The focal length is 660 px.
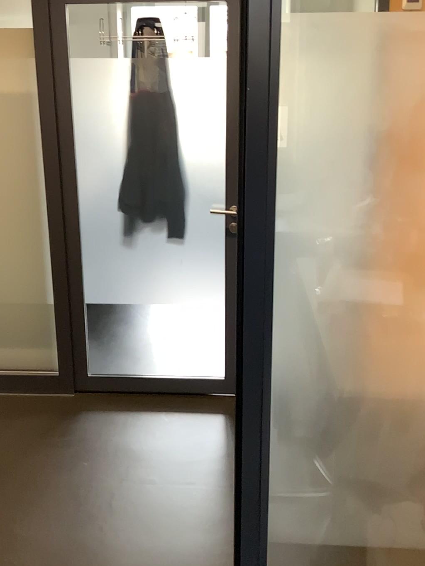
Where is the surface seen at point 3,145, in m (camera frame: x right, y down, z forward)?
(-1.07, -0.70, 3.36)

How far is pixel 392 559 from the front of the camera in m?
2.09

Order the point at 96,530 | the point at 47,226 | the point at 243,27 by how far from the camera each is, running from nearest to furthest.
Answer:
the point at 243,27
the point at 96,530
the point at 47,226

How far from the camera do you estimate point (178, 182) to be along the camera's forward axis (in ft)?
10.9

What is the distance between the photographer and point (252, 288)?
1436 mm

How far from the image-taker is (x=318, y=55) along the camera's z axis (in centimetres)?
134

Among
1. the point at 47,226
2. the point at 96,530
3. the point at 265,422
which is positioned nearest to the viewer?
the point at 265,422

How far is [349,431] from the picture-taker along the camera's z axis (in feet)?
5.18

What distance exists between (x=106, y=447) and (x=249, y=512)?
1.59 meters

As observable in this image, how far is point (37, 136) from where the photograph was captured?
3.31 meters

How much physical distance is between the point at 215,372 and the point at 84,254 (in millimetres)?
964

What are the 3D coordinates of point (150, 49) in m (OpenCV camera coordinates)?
(-0.30, -1.11, 3.14)

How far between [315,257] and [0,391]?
2.66 metres

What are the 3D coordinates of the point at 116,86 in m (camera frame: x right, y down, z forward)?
(-0.47, -0.95, 3.19)

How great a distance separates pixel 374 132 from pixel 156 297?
224cm

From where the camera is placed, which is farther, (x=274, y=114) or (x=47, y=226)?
(x=47, y=226)

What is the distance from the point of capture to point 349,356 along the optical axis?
2.14m

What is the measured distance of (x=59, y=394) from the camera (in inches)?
142

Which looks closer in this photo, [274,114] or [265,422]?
[274,114]

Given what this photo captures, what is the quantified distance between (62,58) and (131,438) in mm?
1842

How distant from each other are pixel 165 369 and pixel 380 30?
2.75 metres

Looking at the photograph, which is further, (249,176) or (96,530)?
(96,530)

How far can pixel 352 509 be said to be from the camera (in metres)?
1.62
